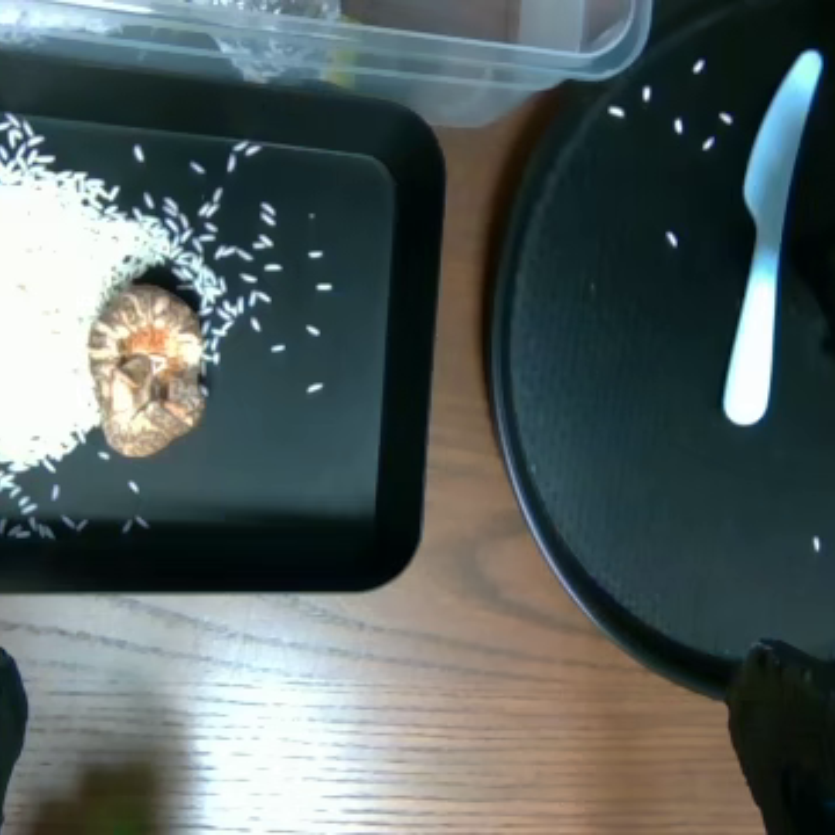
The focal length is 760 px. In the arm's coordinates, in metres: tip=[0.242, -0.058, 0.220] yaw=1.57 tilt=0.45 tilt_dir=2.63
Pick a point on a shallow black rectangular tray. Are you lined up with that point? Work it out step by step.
Shallow black rectangular tray: pixel (288, 497)
Going straight down, the gripper lands at: (252, 459)
Offset right in the picture ≈ 0.016 m
Offset up in the picture ≈ -0.017 m
Picture right, in the arm's axes = (cos(yaw), sin(yaw)) = (cos(1.57), sin(1.57)) = (0.001, 1.000)
Picture up, in the arm's axes = (-sin(yaw), cos(yaw)) = (-1.000, 0.001)
Move = offset right × picture right + offset up × picture up = 0.016 × (0.001, 1.000) + (-0.017) × (-1.000, 0.001) = (0.017, 0.016) m
New position = tip + move = (0.242, -0.058) + (0.017, 0.016) = (0.259, -0.042) m
Distance to move = √(0.017² + 0.016²) = 0.023 m
Lined up (within 0.02 m)? 0.023 ≥ 0.02, so no
